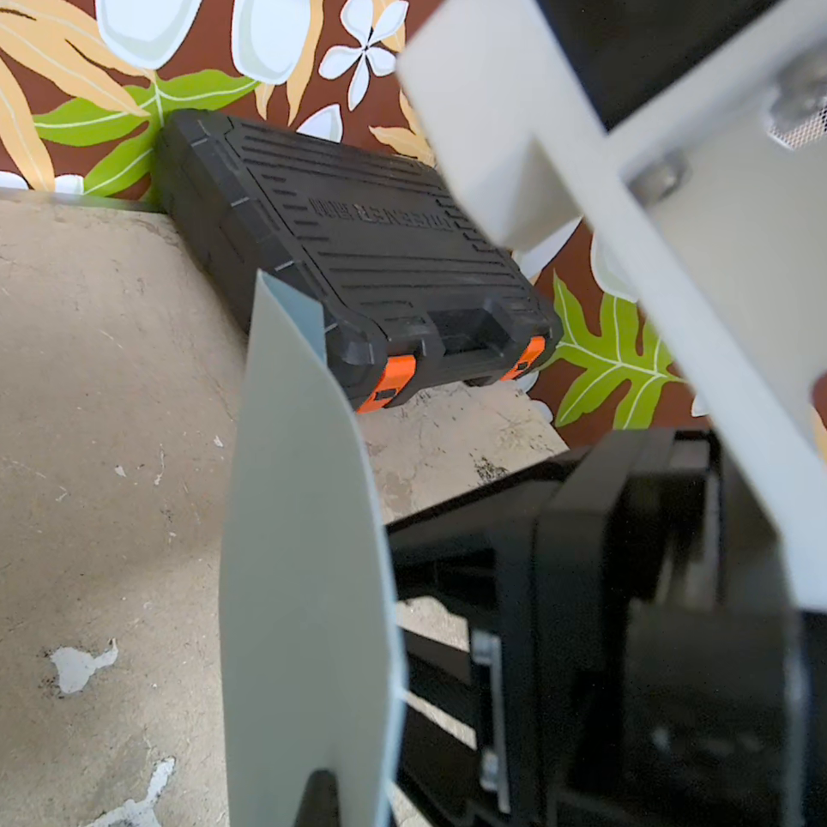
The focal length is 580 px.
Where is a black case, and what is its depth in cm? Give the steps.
Location: (347, 219)
Endpoints: (223, 115), (453, 381)
Apparent span = sqrt((453 - 223)^2 + (381 - 115)^2) = 352 px
Physical span: about 29.1 cm
Depth = focal length * physical span / apparent span = 580 * 29.1 / 352 = 47.9 cm
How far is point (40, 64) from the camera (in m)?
0.409
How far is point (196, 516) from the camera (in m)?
0.352
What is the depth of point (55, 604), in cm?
28.3
